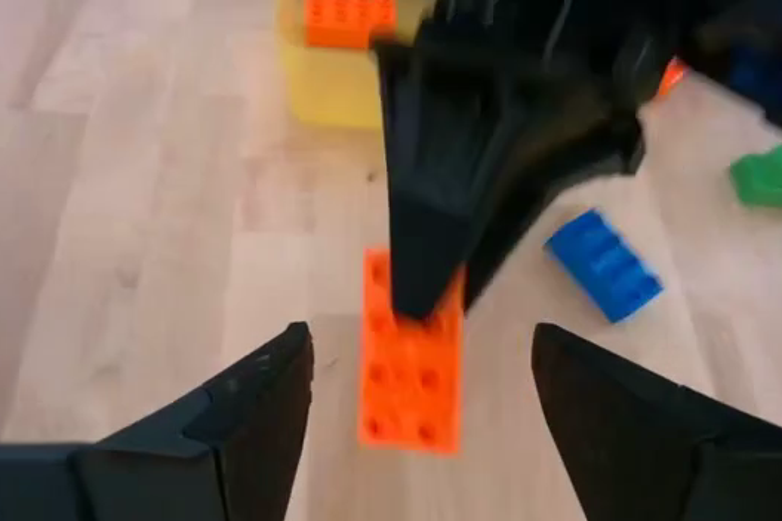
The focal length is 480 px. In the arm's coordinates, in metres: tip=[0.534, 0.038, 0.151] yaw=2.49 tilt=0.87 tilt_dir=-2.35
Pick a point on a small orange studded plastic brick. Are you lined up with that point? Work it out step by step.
Small orange studded plastic brick: at (409, 419)
Going straight down, the gripper lands at: (405, 382)
Offset right in the image ≈ 0.002 m
Offset up in the image ≈ -0.009 m
Image right, in the arm's axes = (cos(yaw), sin(yaw)) = (cos(2.49), sin(2.49)) = (-0.795, 0.606)
Image up, in the arm's axes = (-sin(yaw), cos(yaw)) = (-0.606, -0.795)
Move = offset right × image right + offset up × image up = 0.002 × (-0.795, 0.606) + (-0.009) × (-0.606, -0.795) = (0.004, 0.008) m
Target = tip + move = (0.534, 0.038) + (0.004, 0.008) = (0.538, 0.046) m
Distance to move = √(0.004² + 0.008²) = 0.009 m
Lined up (within 0.02 m)? 0.009 < 0.02, so yes
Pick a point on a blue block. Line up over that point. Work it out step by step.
Blue block: at (587, 244)
Going straight down, the gripper lands at: (405, 382)
Offset right in the image ≈ 0.132 m
Offset up in the image ≈ 0.114 m
Image right, in the arm's axes = (cos(yaw), sin(yaw)) = (cos(2.49), sin(2.49)) = (-0.795, 0.606)
Image up, in the arm's axes = (-sin(yaw), cos(yaw)) = (-0.606, -0.795)
Move = offset right × image right + offset up × image up = 0.132 × (-0.795, 0.606) + 0.114 × (-0.606, -0.795) = (-0.174, -0.011) m
Target = tip + move = (0.534, 0.038) + (-0.174, -0.011) = (0.360, 0.027) m
Distance to move = √((-0.174)² + (-0.011)²) = 0.174 m
Lined up already (within 0.02 m)? 0.174 ≥ 0.02, so no
